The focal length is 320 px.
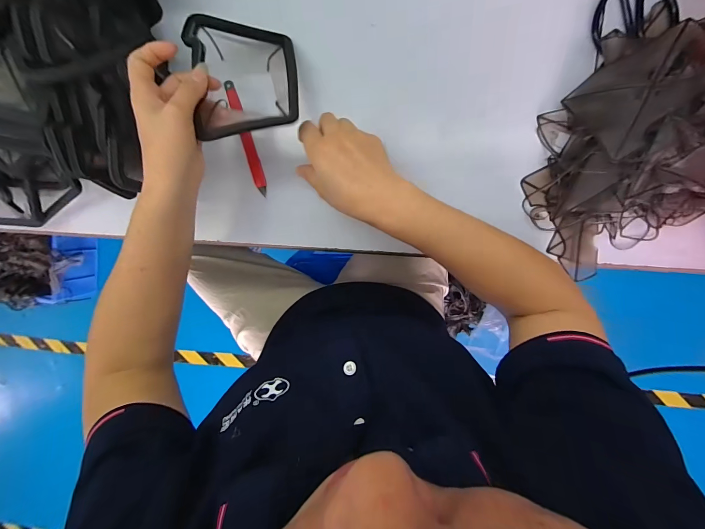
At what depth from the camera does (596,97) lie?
1.049 ft

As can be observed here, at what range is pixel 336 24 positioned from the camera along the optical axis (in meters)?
0.358

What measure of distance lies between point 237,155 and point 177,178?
15.0 centimetres

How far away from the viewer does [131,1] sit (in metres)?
0.335

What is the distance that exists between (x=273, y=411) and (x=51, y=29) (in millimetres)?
365

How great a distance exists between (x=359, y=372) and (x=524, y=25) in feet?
1.266

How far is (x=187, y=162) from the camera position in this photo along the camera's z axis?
295 millimetres

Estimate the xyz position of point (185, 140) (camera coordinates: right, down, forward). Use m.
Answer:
(-0.151, -0.112, 0.287)

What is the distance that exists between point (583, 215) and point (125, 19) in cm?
52.2

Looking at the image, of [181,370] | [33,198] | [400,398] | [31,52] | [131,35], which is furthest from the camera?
[181,370]

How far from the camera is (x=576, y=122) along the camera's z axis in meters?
0.335

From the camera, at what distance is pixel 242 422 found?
24.0 cm

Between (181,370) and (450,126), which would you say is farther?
(181,370)

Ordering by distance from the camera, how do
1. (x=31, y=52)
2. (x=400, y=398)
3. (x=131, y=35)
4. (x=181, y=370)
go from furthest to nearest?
1. (x=181, y=370)
2. (x=131, y=35)
3. (x=31, y=52)
4. (x=400, y=398)

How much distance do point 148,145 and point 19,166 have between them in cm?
24.2

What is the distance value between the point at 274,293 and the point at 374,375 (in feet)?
1.451

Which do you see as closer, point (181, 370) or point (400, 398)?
point (400, 398)

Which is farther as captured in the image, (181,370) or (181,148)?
(181,370)

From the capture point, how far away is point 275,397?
252 mm

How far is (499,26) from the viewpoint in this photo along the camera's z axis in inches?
13.13

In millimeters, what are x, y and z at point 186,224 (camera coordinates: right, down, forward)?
(-166, -40, 318)

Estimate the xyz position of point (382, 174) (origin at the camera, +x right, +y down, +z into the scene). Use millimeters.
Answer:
(27, -82, 288)

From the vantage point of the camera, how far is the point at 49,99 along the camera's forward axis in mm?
286
